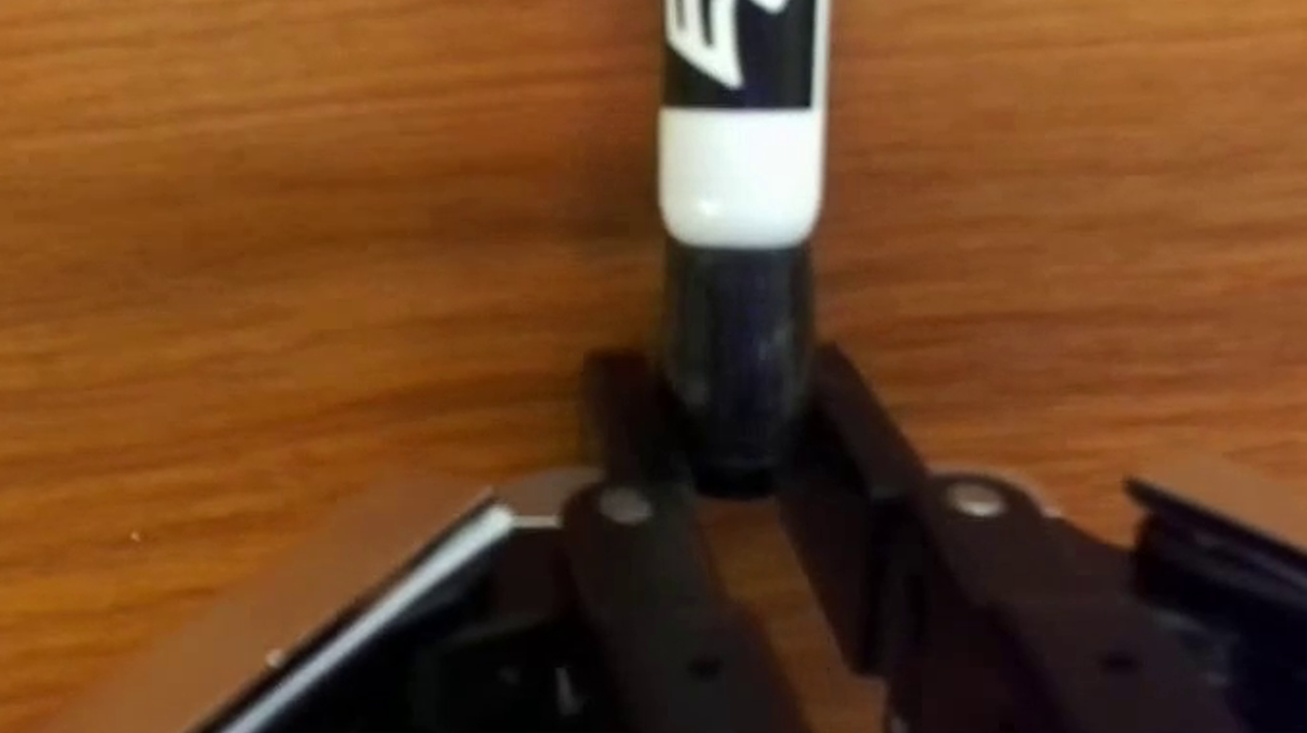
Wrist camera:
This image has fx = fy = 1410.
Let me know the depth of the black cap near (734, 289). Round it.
15 centimeters
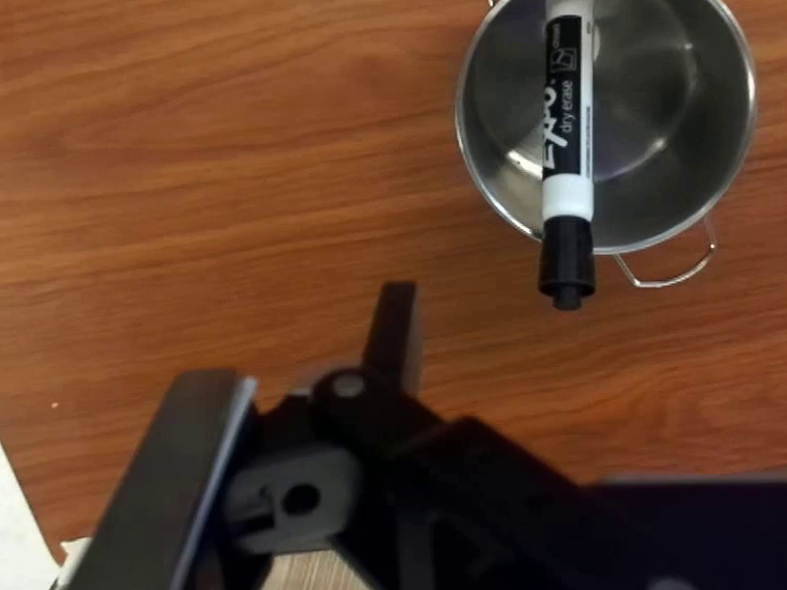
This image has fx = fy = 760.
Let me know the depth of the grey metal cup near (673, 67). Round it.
30 centimeters
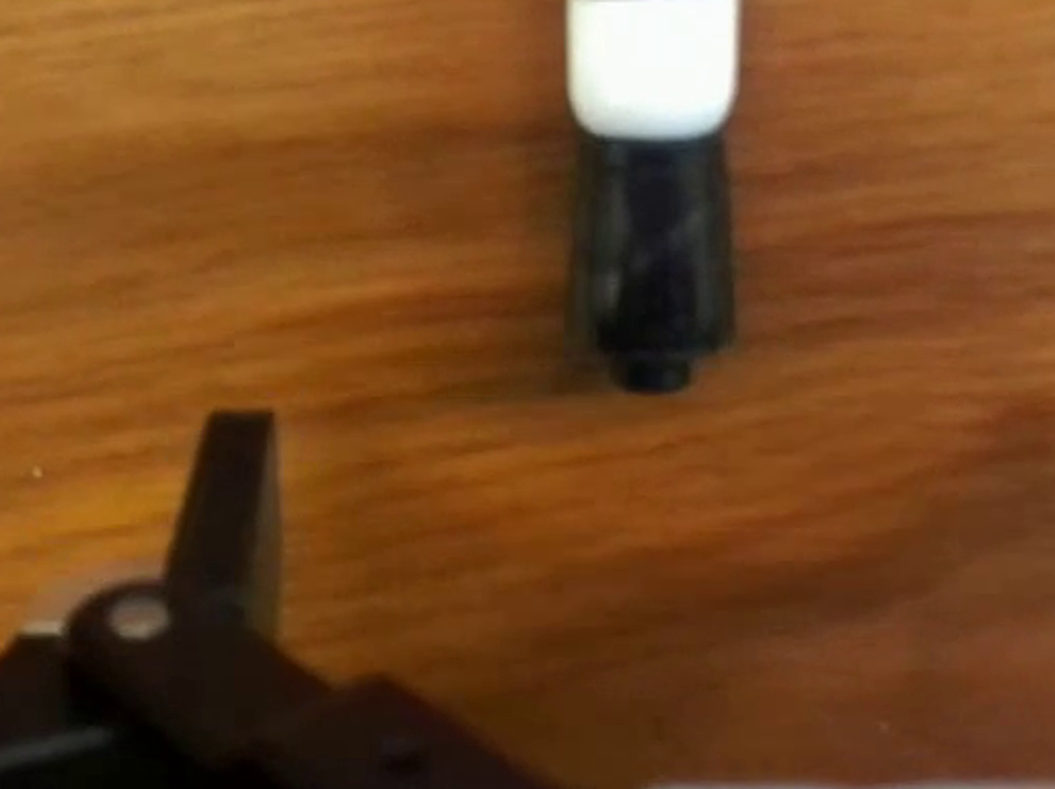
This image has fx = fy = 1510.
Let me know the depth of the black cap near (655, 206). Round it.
17 centimeters
